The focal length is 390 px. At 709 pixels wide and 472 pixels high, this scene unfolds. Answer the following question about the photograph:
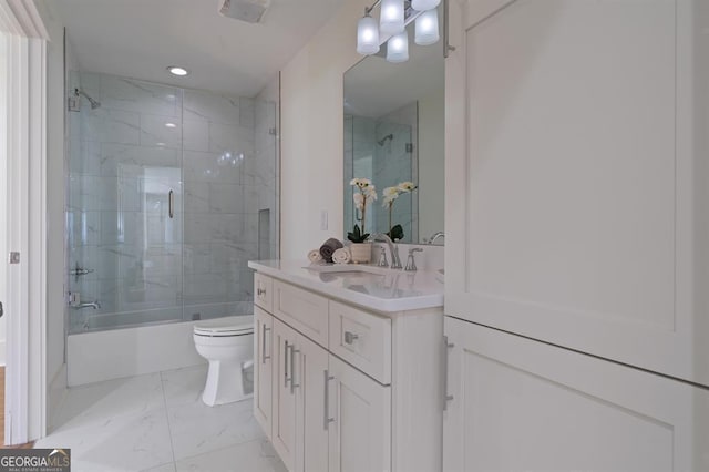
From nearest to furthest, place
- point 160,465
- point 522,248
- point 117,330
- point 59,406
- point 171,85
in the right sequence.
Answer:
point 522,248 < point 160,465 < point 59,406 < point 117,330 < point 171,85

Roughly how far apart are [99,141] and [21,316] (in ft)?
5.99

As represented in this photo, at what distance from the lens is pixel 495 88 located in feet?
2.84

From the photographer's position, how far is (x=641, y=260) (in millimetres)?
619

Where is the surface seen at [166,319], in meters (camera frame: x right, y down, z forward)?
(-1.56, 0.69, 3.25)

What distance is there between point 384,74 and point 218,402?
2.11 m

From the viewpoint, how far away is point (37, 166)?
6.41 feet

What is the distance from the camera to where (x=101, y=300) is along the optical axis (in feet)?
10.7

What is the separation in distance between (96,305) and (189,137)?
5.35ft

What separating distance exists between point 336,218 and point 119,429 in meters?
1.63

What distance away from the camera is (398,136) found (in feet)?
6.23

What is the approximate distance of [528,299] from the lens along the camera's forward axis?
0.80 meters

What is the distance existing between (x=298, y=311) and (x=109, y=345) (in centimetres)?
212

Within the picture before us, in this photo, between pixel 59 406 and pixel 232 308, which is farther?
pixel 232 308

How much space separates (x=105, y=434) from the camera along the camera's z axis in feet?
6.64

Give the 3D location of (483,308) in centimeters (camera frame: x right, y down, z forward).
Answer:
(30, 17, 90)

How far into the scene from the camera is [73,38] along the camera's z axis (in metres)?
2.68

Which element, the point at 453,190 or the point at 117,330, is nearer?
the point at 453,190

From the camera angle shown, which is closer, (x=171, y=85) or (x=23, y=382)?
(x=23, y=382)

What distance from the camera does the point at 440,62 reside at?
1.65 meters

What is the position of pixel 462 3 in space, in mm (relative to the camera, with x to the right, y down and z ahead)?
(262, -563, 953)

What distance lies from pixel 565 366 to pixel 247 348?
2083mm

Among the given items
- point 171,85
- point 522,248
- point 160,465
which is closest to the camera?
point 522,248
